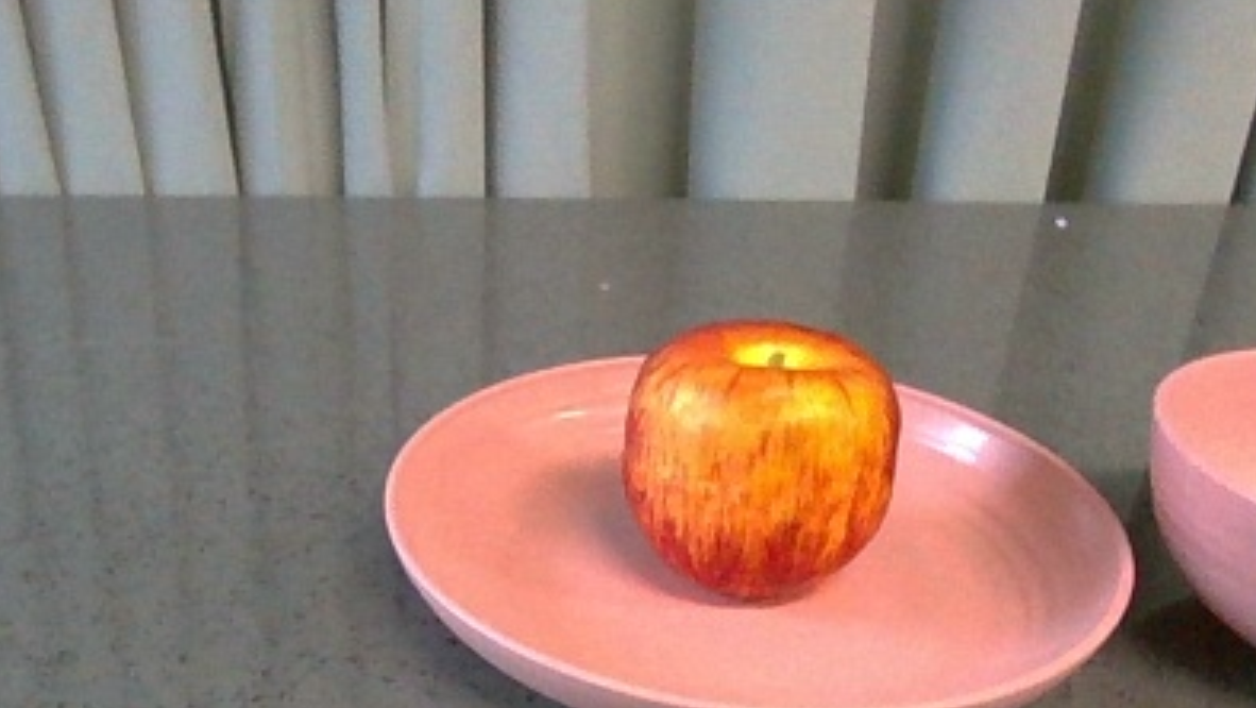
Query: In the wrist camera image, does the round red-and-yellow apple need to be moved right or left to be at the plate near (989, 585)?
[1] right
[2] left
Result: [1] right
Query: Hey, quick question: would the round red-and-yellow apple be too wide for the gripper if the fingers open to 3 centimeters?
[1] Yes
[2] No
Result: [1] Yes
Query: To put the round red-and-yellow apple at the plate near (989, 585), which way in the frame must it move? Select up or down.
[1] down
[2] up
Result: [1] down
